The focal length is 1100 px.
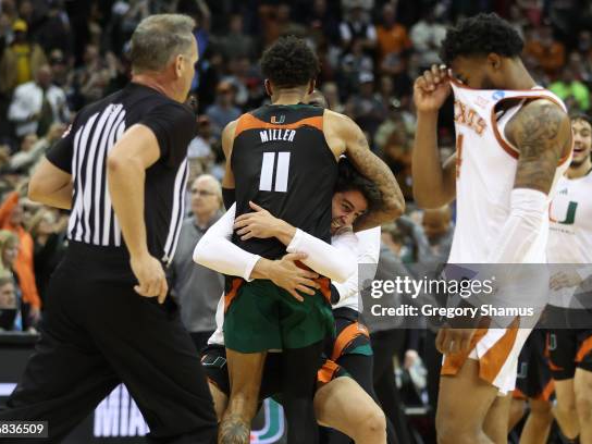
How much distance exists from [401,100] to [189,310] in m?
10.5

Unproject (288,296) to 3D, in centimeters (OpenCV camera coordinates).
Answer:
(-3, 36, 530)

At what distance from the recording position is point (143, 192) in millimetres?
4642

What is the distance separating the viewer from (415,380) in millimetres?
10435

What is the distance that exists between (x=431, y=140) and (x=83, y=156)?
5.98ft

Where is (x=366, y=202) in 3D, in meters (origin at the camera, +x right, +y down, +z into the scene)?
(0.36, -0.10, 5.68)

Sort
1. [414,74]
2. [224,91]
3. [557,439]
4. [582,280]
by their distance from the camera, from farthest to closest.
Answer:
[414,74] > [224,91] > [557,439] > [582,280]

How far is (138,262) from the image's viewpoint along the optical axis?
464 centimetres

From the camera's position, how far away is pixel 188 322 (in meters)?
9.60

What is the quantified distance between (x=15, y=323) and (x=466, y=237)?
5372 mm

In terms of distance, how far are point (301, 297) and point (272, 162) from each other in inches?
26.3

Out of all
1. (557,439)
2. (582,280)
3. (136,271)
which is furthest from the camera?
(557,439)

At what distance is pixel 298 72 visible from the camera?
18.1ft

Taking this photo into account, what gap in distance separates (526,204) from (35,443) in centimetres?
245

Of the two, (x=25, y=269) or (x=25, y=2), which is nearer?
(x=25, y=269)

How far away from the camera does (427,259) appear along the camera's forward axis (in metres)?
11.3

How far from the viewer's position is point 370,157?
18.1 ft

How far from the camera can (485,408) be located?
5213 millimetres

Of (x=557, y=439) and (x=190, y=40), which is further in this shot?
(x=557, y=439)

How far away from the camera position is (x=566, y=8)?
22.9m

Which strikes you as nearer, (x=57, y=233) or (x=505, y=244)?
(x=505, y=244)

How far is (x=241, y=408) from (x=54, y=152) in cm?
151

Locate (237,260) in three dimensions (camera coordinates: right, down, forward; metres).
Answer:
(-0.28, 0.18, 5.25)
